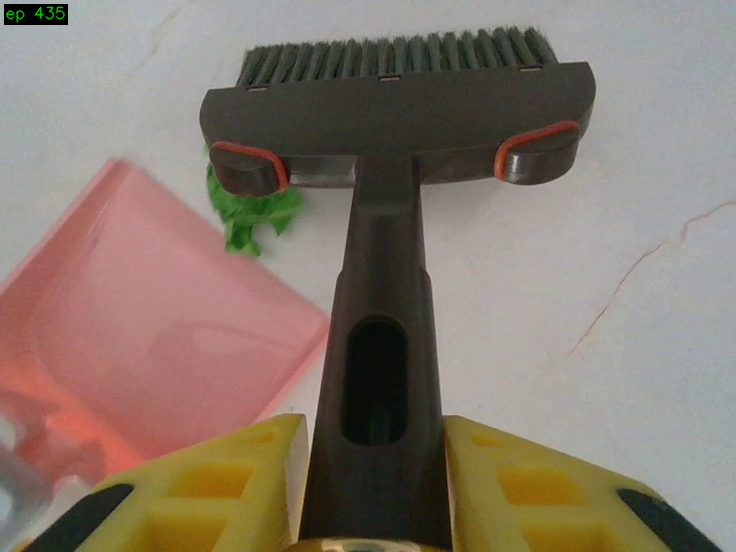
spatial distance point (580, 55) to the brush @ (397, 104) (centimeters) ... 11.8
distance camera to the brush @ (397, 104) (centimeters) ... 16.8
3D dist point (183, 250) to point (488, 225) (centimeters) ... 15.8
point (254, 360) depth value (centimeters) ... 23.7
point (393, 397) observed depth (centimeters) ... 9.0
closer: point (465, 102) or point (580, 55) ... point (465, 102)
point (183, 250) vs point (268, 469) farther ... point (183, 250)
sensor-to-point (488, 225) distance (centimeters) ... 22.8
